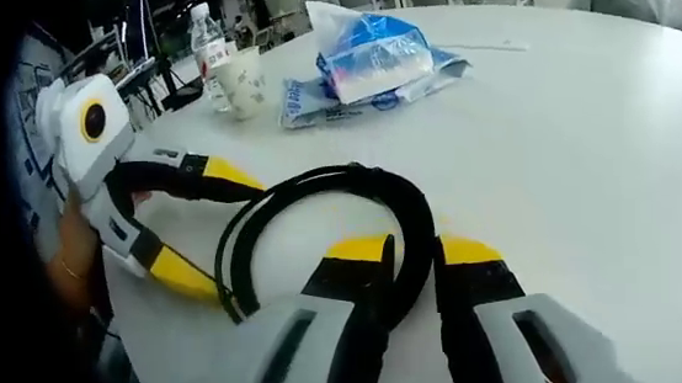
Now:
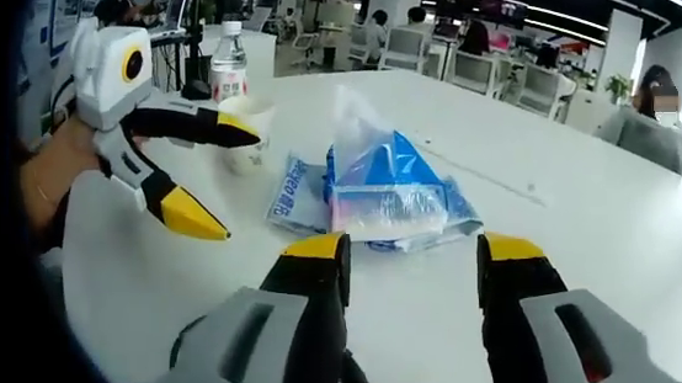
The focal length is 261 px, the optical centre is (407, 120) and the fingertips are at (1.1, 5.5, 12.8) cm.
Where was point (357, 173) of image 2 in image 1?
[343, 44]
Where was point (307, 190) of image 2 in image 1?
[308, 95]
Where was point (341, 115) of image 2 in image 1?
[315, 18]
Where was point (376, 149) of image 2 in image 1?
[352, 25]
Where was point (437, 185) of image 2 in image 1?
[413, 30]
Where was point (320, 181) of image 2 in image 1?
[318, 87]
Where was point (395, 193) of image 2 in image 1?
[380, 46]
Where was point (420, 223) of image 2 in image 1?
[409, 65]
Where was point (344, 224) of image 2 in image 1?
[346, 85]
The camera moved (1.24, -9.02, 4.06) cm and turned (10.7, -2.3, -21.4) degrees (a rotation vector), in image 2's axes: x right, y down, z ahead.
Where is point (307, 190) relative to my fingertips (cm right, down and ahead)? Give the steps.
Match in image 1: (308, 95)
Lens distortion: too large to triangulate
Estimated depth ≈ 26.4 cm
Right of the camera ≈ -11.0 cm
Down from the camera ≈ 7.7 cm
Offset = (right, down, depth) − fingertips = (-11.0, 7.7, 26.4) − (1.1, 5.5, 12.8) = (-12.1, 2.2, 13.6) cm
Between the fingers? no
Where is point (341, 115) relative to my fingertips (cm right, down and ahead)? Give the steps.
Match in image 1: (315, 18)
Lens distortion: too large to triangulate
Estimated depth ≈ 25.8 cm
Right of the camera ≈ -6.7 cm
Down from the camera ≈ -0.5 cm
Offset = (right, down, depth) − fingertips = (-6.7, -0.5, 25.8) − (1.1, 5.5, 12.8) = (-7.8, -6.0, 13.0) cm
Between the fingers? no
